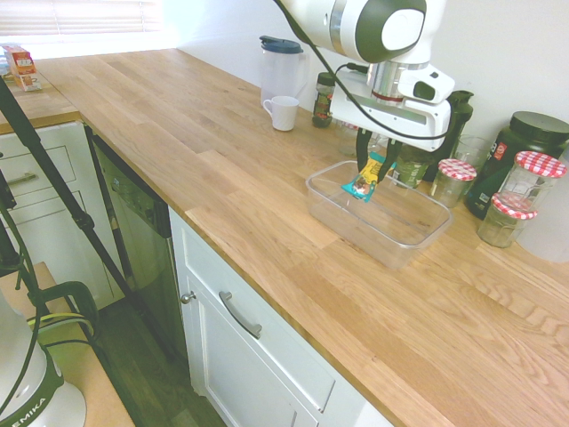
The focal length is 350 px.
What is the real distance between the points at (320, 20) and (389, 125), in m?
0.202
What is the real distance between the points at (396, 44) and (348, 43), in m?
0.058
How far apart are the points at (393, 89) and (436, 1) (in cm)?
11.7
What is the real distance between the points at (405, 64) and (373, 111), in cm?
9.7
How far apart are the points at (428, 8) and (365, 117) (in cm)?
18.1
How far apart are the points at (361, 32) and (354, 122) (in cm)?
20.7
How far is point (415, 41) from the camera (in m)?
0.448
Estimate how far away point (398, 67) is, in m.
0.498
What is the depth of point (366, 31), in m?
0.412
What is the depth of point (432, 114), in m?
0.519
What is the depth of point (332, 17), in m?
0.436
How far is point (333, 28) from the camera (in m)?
0.442
